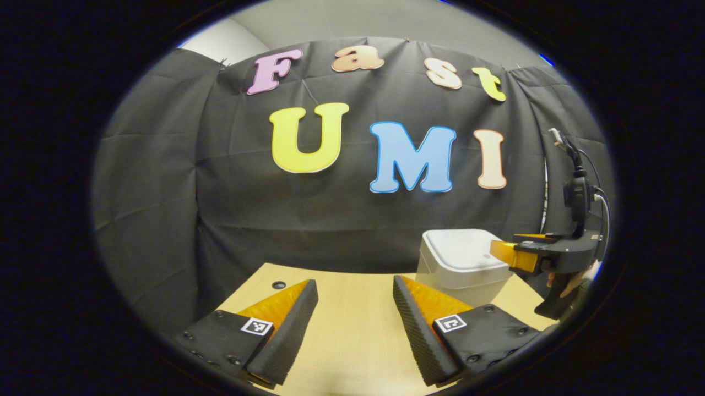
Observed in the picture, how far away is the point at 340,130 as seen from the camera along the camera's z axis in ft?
2.160

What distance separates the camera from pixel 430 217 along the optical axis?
70.2 centimetres

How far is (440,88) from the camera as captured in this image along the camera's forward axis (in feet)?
2.001

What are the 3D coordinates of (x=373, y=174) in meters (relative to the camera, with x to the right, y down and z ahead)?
(0.082, -0.125, 0.681)

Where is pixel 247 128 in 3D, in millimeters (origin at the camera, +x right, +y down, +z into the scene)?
(-492, -391, 651)

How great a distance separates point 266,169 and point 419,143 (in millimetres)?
657

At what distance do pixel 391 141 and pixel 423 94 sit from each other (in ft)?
1.094

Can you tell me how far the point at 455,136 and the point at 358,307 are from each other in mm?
867

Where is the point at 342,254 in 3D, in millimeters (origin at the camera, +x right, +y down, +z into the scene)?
(-42, 265, 743)

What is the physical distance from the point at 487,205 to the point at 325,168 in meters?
0.779

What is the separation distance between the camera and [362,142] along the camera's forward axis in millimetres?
666

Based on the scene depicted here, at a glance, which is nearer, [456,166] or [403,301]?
[403,301]

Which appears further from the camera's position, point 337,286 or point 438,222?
point 438,222

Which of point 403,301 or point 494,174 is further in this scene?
point 494,174

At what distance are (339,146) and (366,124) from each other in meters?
0.158

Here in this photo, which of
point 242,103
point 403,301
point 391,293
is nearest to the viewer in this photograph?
point 403,301

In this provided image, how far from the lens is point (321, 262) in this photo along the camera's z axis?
75.5cm

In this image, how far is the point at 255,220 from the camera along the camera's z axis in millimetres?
722

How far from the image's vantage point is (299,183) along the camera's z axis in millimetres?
692

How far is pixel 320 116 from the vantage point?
653 millimetres

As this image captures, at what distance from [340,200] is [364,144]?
0.272 m

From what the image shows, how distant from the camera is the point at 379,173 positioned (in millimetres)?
679

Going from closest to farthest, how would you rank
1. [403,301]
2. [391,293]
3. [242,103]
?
[403,301]
[391,293]
[242,103]
